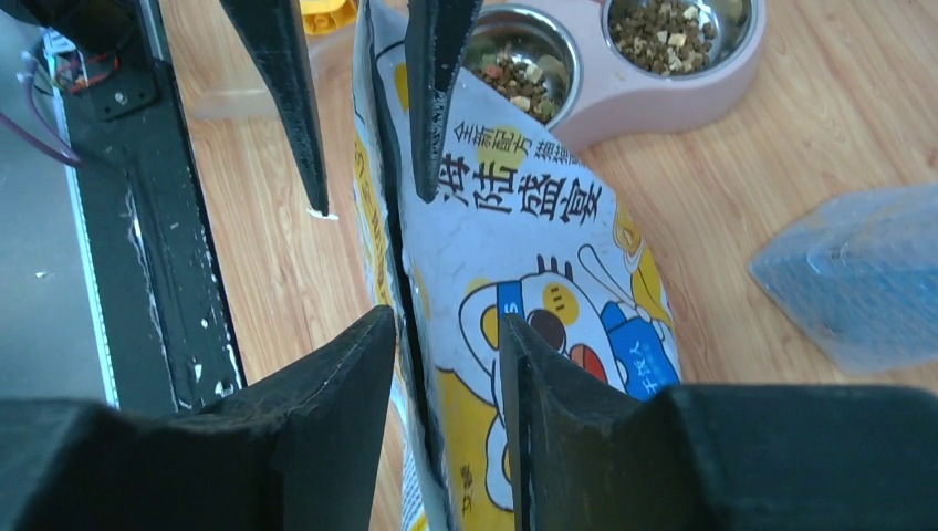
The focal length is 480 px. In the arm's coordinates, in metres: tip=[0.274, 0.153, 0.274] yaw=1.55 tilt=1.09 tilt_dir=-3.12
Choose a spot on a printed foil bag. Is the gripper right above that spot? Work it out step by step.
Printed foil bag: pixel (525, 243)
Spot straight below the gripper: (459, 331)
Gap right in the picture ≈ 0.029 m
Gap up in the picture ≈ 0.046 m
Picture right, in the arm's axes = (cos(yaw), sin(yaw)) = (cos(1.55), sin(1.55)) = (0.021, 1.000)
Picture up, in the arm's axes = (-sin(yaw), cos(yaw)) = (-1.000, 0.021)
Move = gap right · picture right + gap up · picture up = 0.029 · (0.021, 1.000) + 0.046 · (-1.000, 0.021) = (-0.045, 0.030) m
Target = tip + move = (0.274, 0.153) + (-0.045, 0.030) = (0.229, 0.183) m
Length of the move = √((-0.045)² + 0.030²) = 0.054 m
Lined up (within 0.02 m)? 0.054 ≥ 0.02, so no
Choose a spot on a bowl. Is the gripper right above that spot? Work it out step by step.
Bowl: pixel (516, 30)
Spot straight below the gripper: (459, 331)
Gap right in the picture ≈ 0.032 m
Gap up in the picture ≈ 0.277 m
Picture right, in the arm's axes = (cos(yaw), sin(yaw)) = (cos(1.55), sin(1.55)) = (0.021, 1.000)
Picture up, in the arm's axes = (-sin(yaw), cos(yaw)) = (-1.000, 0.021)
Move = gap right · picture right + gap up · picture up = 0.032 · (0.021, 1.000) + 0.277 · (-1.000, 0.021) = (-0.276, 0.038) m
Target = tip + move = (0.274, 0.153) + (-0.276, 0.038) = (-0.002, 0.191) m
Length of the move = √((-0.276)² + 0.038²) = 0.279 m
Lined up (within 0.02 m)? 0.279 ≥ 0.02, so no
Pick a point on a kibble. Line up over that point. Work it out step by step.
Kibble: pixel (663, 38)
Spot straight below the gripper: (459, 331)
Gap right in the picture ≈ 0.159 m
Gap up in the picture ≈ 0.263 m
Picture right, in the arm's axes = (cos(yaw), sin(yaw)) = (cos(1.55), sin(1.55)) = (0.021, 1.000)
Picture up, in the arm's axes = (-sin(yaw), cos(yaw)) = (-1.000, 0.021)
Move = gap right · picture right + gap up · picture up = 0.159 · (0.021, 1.000) + 0.263 · (-1.000, 0.021) = (-0.260, 0.165) m
Target = tip + move = (0.274, 0.153) + (-0.260, 0.165) = (0.014, 0.318) m
Length of the move = √((-0.260)² + 0.165²) = 0.308 m
Lined up before the move (within 0.02 m)? 0.308 ≥ 0.02, so no
